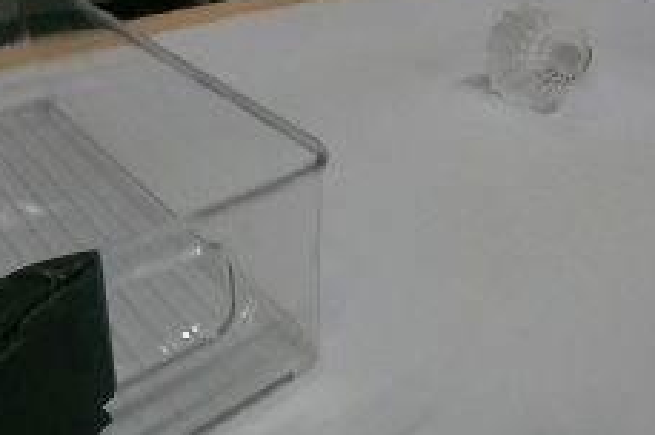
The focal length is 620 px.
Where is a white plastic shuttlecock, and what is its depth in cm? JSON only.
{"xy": [542, 52], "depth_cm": 38.4}
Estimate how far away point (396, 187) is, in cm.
29.8
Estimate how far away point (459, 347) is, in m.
0.219
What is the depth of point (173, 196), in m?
0.261
